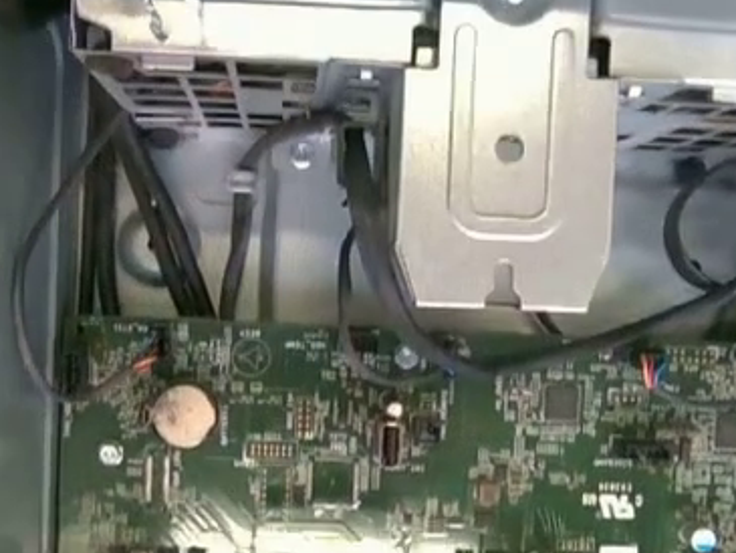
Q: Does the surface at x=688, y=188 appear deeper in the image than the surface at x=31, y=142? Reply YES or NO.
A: YES
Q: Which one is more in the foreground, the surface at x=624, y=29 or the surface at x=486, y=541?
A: the surface at x=624, y=29
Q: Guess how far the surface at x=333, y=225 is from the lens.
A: 27.6 centimetres
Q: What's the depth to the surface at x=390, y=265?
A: 18.9 centimetres
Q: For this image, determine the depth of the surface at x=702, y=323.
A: 28.4 centimetres
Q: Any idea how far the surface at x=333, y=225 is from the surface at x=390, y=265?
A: 8.9 centimetres
